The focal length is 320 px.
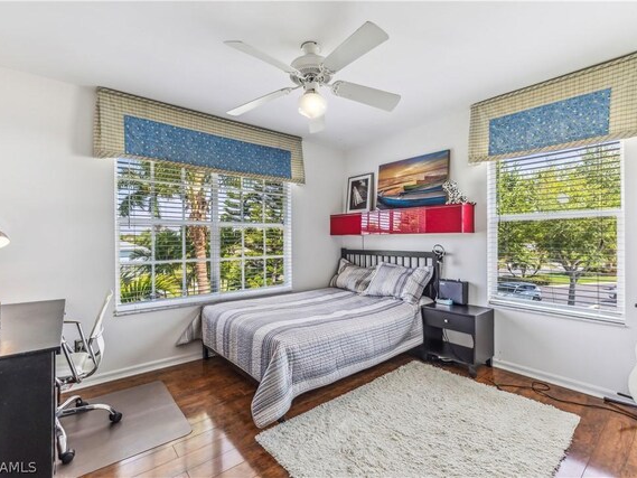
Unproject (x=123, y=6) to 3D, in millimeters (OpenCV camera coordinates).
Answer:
(-1069, -1278, 1748)

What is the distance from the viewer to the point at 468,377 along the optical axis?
2808 millimetres

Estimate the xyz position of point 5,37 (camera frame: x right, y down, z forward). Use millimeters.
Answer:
(-1993, -1281, 2018)

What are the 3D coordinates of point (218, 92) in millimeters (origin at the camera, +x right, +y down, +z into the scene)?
(-869, -1278, 2784)

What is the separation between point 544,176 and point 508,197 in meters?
0.33

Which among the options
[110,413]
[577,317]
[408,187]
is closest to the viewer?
[110,413]

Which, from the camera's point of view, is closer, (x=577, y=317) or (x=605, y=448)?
(x=605, y=448)

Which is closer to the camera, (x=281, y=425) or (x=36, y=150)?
(x=281, y=425)

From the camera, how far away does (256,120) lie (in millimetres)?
3459

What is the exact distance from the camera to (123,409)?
92.0 inches

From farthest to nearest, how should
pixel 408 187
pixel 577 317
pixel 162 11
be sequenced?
pixel 408 187, pixel 577 317, pixel 162 11

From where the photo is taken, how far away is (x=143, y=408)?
7.71 feet

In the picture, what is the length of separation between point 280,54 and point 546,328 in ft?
10.1

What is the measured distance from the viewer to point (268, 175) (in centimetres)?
374

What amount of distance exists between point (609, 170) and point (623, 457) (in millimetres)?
1965

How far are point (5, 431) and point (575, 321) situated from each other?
11.9 ft

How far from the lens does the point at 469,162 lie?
317 centimetres

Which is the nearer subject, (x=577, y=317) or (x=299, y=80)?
(x=299, y=80)

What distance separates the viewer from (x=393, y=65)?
7.82 feet

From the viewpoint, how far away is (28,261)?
2476mm

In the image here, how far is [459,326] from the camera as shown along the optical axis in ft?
9.59

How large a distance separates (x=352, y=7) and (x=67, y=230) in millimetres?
2711

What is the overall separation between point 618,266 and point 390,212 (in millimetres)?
2023
